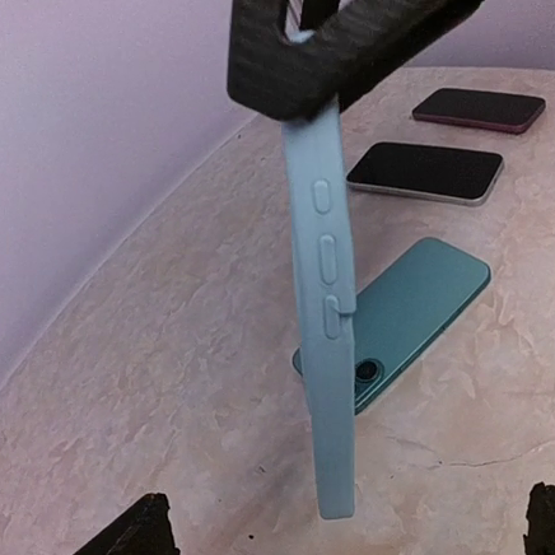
**Question:** Should the jaws be shifted right to match up with the phone case at (414, 301)?
a) No b) Yes
**Answer:** b

**Question:** Is the gripper going to be short of the phone case at (414, 301) even after moving 0.5 m in the direction it points?
a) Yes b) No
**Answer:** b

